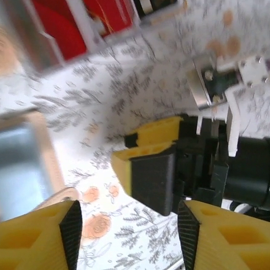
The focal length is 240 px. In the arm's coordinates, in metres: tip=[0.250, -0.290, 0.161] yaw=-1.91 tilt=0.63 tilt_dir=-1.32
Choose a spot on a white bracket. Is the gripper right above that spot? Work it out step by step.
White bracket: at (246, 70)
Going straight down, the gripper lands at: (46, 147)
Gap right in the picture ≈ 0.110 m
Gap up in the picture ≈ 0.061 m
Picture right, in the arm's axes = (cos(yaw), sin(yaw)) = (cos(-1.91), sin(-1.91)) = (-0.333, -0.943)
Picture up, in the arm's axes = (-sin(yaw), cos(yaw)) = (0.943, -0.333)
Move = gap right * picture right + gap up * picture up = 0.110 * (-0.333, -0.943) + 0.061 * (0.943, -0.333) = (0.021, -0.124) m
New position = tip + move = (0.250, -0.290) + (0.021, -0.124) = (0.271, -0.414) m
Length of the move = sqrt(0.021^2 + (-0.124)^2) = 0.126 m
Lined up (within 0.02 m)? 0.126 >= 0.02, so no
